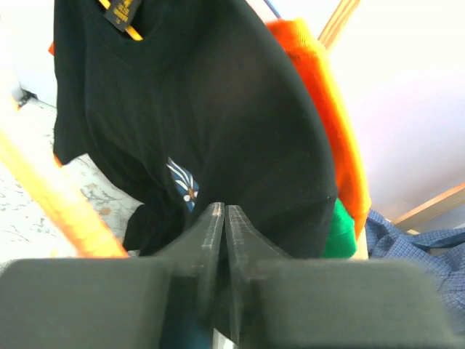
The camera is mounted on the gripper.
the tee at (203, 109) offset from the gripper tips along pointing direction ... 98 mm
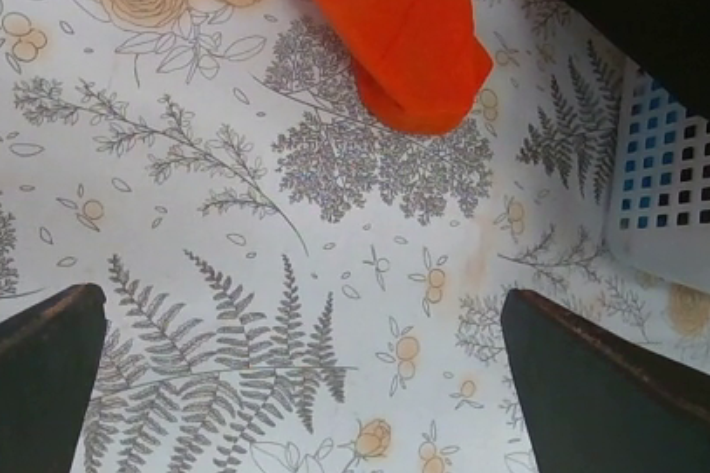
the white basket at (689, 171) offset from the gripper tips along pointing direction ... 145 mm
